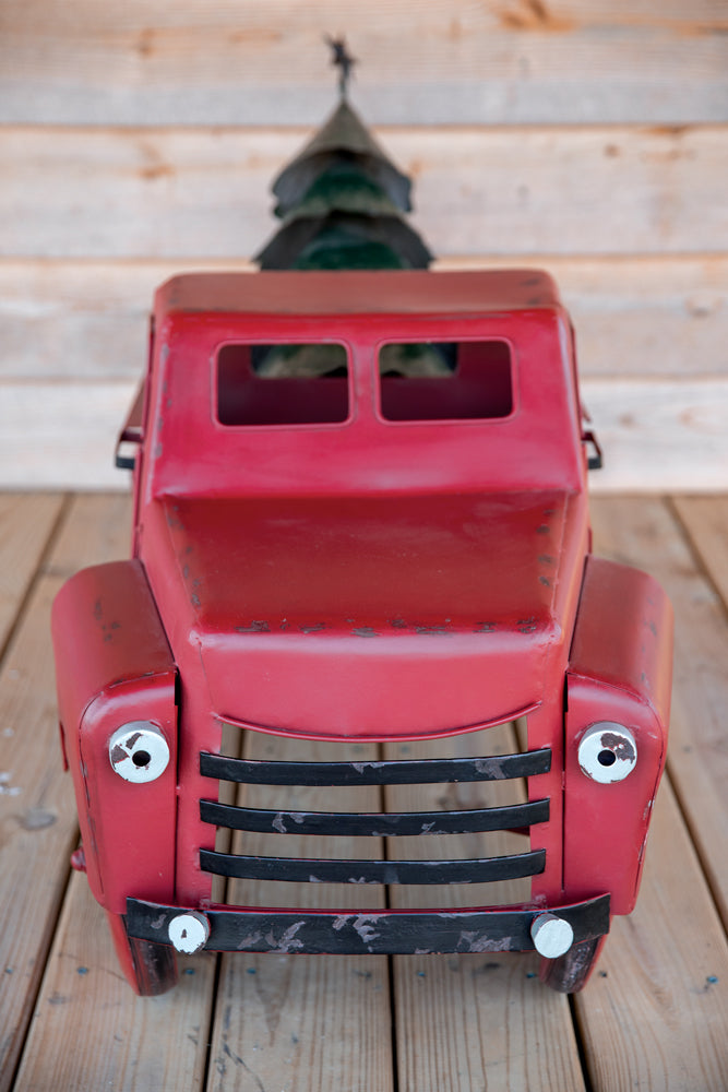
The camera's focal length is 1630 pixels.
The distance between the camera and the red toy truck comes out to 108.1cm.
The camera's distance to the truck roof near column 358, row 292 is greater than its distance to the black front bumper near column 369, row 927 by 20.5cm.
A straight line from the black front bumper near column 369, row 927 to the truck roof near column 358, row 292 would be 51.0cm long.
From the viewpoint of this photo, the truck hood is 109.1cm away.
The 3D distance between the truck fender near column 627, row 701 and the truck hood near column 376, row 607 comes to 17.9cm.
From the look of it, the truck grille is 109.9cm from the camera.
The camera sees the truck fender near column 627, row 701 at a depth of 109.4cm.
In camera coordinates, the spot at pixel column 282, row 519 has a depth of 119.9cm.
